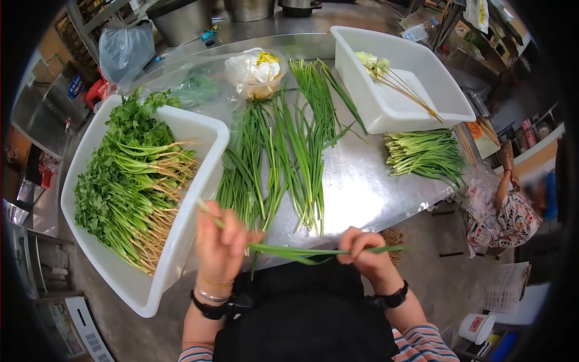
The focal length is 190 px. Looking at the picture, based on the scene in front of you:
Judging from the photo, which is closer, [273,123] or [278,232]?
[278,232]

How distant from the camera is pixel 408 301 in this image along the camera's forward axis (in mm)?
258

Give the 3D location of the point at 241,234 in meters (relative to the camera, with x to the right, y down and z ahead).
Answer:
(-0.059, 0.070, 0.232)

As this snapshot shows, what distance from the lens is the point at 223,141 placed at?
0.936ft

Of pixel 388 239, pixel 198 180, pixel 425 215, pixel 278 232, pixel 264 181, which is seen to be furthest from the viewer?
pixel 425 215

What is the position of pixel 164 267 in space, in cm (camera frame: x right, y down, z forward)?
(-18.3, 13.0, 21.1)

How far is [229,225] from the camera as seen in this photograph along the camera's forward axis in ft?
0.752

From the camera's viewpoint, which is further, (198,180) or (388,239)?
(388,239)

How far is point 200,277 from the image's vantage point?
0.773ft

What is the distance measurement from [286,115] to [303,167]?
16.3 cm

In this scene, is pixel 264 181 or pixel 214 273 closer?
pixel 214 273

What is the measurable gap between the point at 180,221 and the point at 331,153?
36.9cm

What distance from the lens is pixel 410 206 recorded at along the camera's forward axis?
0.416 meters

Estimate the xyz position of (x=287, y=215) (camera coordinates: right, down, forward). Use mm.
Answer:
(3, 74, 396)

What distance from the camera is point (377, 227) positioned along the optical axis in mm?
403

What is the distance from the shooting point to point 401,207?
0.414m

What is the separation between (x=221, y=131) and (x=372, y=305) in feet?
1.381

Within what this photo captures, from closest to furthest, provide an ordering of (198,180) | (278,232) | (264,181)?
(198,180)
(278,232)
(264,181)

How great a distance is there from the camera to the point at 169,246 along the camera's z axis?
0.224 meters

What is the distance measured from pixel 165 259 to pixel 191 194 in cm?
11.0

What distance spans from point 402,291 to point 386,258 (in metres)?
0.106

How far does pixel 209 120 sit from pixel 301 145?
229mm

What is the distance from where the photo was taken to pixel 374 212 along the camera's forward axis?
40.7 centimetres
